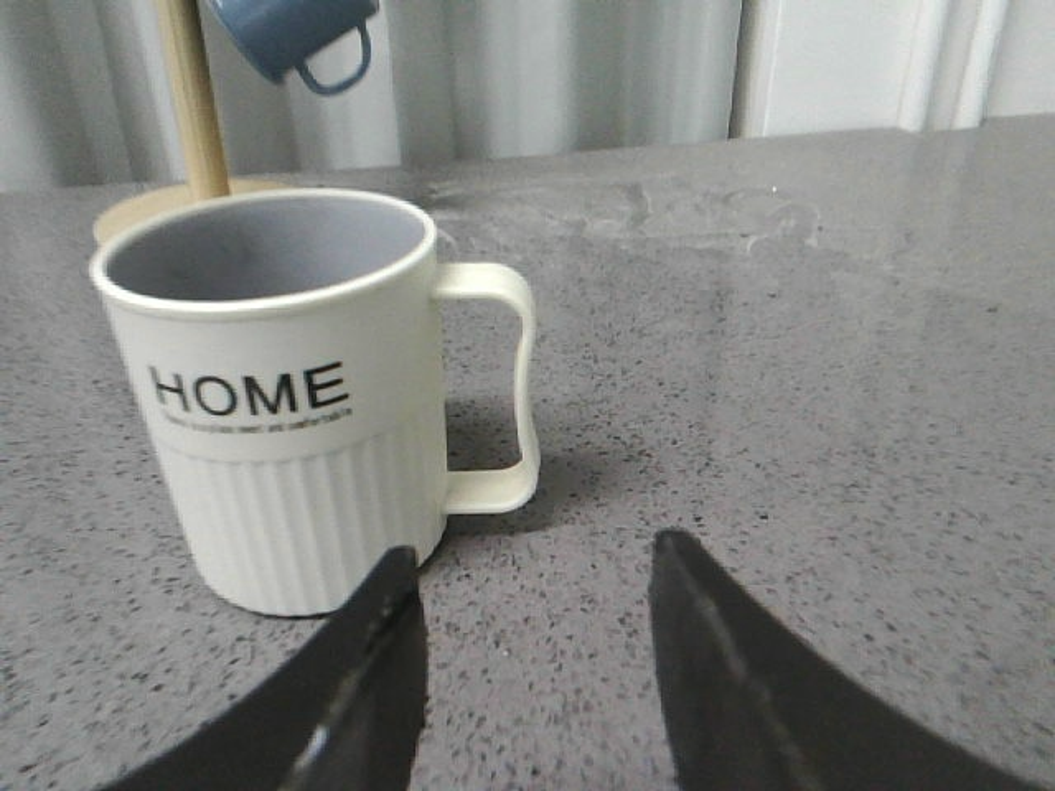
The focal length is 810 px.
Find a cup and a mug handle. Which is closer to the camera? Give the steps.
Cup: pixel (272, 313), depth ≈ 17.6 cm
Mug handle: pixel (478, 490), depth ≈ 25.0 cm
Depths: 17.6 < 25.0
Answer: cup
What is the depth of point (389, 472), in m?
0.213
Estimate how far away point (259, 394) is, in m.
0.186
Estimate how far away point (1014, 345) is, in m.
0.355
